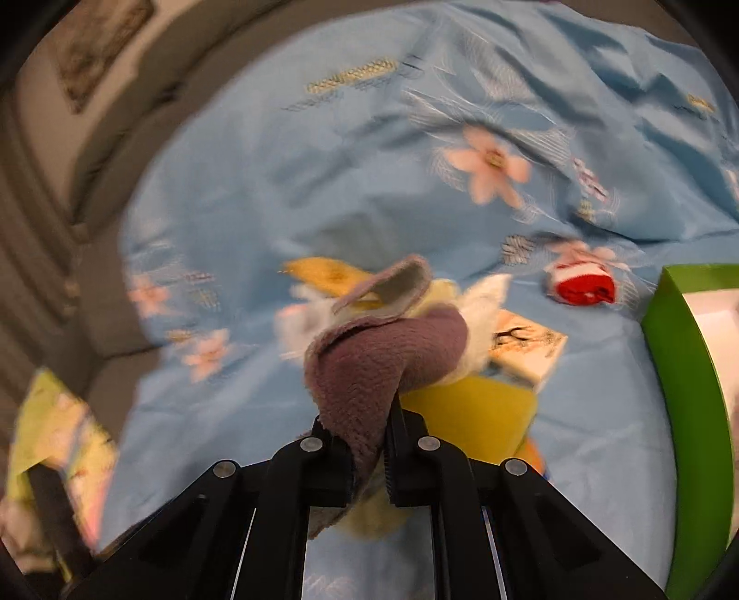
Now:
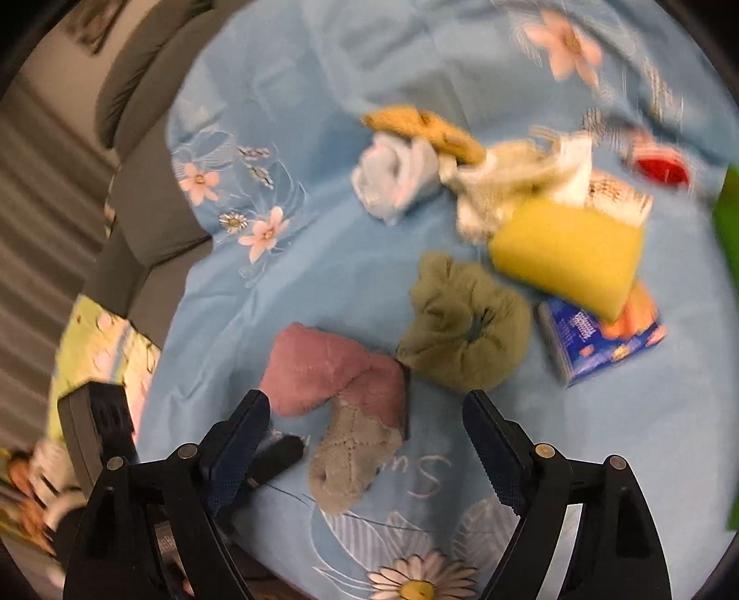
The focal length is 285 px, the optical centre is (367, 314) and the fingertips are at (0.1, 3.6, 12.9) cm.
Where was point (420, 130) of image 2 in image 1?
[333, 286]
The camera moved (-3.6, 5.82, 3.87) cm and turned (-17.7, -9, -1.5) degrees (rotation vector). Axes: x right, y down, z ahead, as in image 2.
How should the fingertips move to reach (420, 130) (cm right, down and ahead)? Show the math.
Match in image 1: (333, 286)
Lens distortion: too large to triangulate
Depth ≈ 21.3 cm
Right of the camera ≈ 4.8 cm
Down from the camera ≈ -16.6 cm
From the fingertips = (right, down, depth) - fingertips = (4.8, -16.6, 21.3) - (0.1, 3.6, 12.9) = (4.7, -20.2, 8.4) cm
Is that point where the fingertips would close? no
